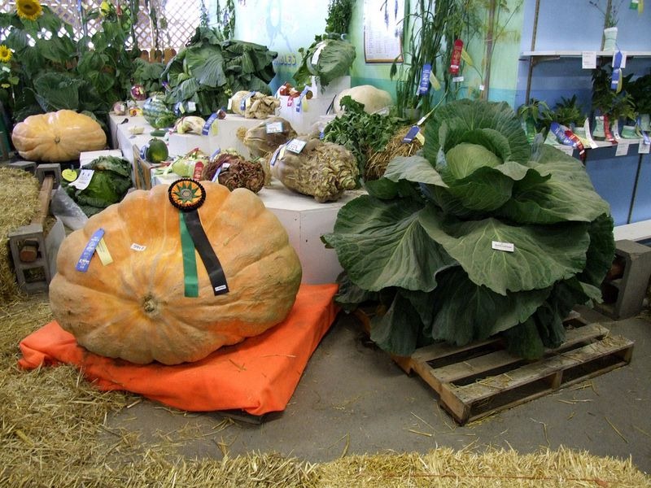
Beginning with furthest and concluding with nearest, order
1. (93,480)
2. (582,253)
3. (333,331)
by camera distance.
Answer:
(333,331) → (582,253) → (93,480)

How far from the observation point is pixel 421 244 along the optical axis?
6.61 ft

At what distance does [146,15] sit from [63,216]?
589 centimetres

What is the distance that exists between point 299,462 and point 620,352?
5.05ft

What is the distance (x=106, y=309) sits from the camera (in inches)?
73.0

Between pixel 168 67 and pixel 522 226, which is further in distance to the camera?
pixel 168 67

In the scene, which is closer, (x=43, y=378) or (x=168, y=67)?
(x=43, y=378)

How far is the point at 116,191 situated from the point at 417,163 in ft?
9.55

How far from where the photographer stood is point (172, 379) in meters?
1.87

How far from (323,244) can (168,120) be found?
10.6ft

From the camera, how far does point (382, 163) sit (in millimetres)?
2895

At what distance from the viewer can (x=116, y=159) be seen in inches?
166

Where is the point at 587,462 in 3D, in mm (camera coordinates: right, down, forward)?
(865, 721, 1635)

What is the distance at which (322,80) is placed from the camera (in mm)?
4086

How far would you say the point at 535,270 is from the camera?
1758 mm

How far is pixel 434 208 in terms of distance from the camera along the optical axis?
205 centimetres

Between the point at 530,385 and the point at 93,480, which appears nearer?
the point at 93,480

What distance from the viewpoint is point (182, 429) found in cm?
179

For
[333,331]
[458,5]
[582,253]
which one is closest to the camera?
[582,253]

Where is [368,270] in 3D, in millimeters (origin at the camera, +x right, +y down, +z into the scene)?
(173, 107, 2006)

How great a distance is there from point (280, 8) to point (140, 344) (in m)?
5.42

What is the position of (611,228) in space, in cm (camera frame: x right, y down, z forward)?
(115, -6, 200)

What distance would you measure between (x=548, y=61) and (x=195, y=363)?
2540 mm
